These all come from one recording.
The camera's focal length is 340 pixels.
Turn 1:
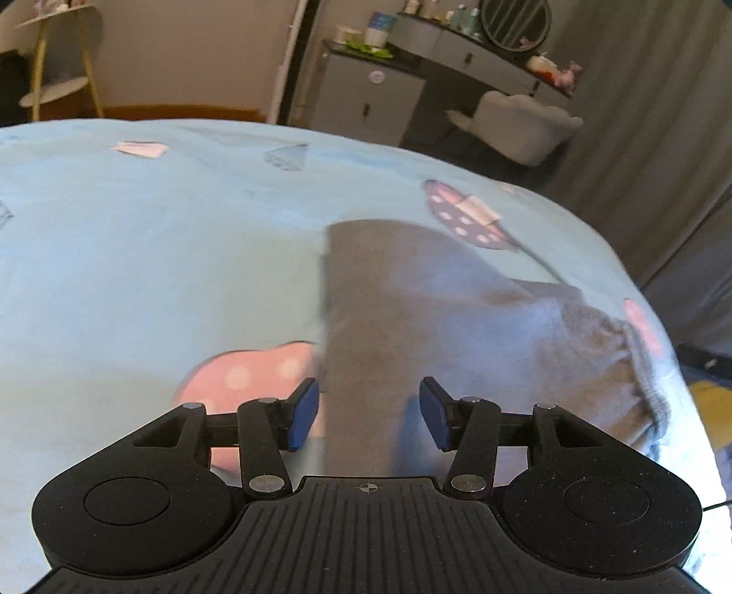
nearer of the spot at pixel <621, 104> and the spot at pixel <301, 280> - the spot at pixel <301, 280>
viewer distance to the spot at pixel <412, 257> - 25 centimetres
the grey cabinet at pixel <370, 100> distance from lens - 118 centimetres
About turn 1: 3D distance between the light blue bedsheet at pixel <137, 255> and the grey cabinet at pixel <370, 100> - 122 centimetres
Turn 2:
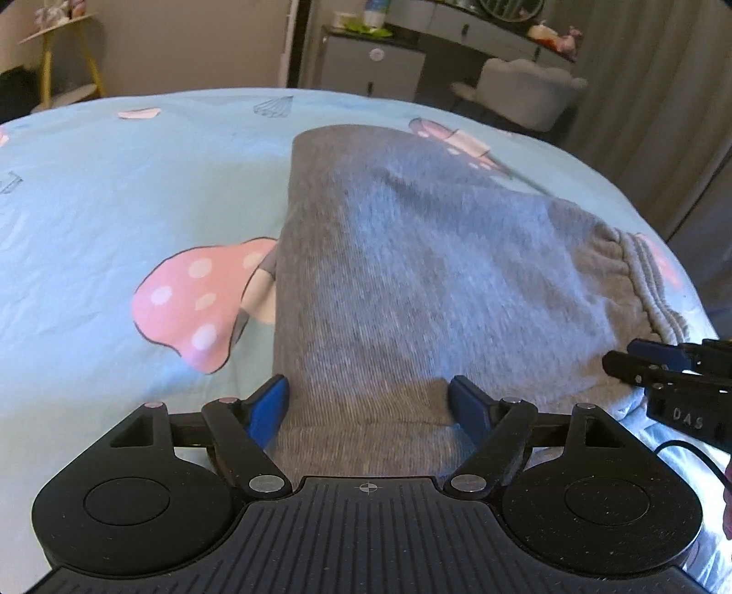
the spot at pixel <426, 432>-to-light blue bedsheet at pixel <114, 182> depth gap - 11 centimetres
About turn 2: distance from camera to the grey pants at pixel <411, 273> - 19 centimetres
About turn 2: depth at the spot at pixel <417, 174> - 22 centimetres
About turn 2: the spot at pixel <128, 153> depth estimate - 27 centimetres
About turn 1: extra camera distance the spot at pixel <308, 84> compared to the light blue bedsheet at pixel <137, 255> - 95 centimetres
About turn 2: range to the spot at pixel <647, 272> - 24 centimetres
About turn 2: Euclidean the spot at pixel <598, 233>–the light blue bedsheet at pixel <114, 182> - 46 centimetres
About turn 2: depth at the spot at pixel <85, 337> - 16 centimetres
